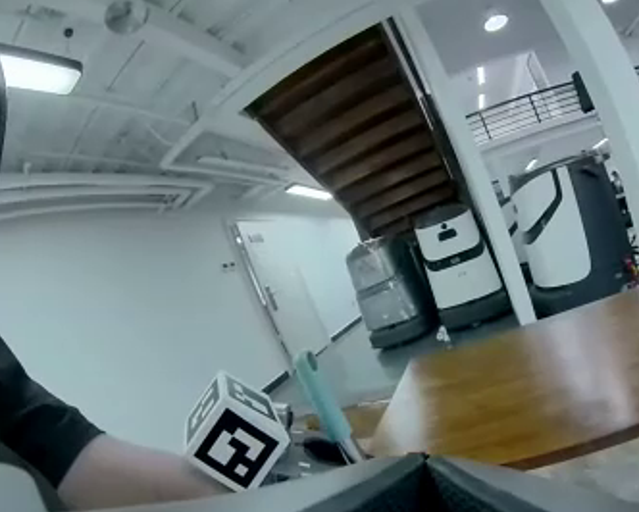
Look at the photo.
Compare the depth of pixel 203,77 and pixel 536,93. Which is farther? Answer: Pixel 536,93
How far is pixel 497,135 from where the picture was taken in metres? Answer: 6.0 m
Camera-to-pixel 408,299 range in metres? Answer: 2.6 m
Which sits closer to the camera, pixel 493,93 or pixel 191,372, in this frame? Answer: Pixel 191,372
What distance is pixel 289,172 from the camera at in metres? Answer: 3.9 m
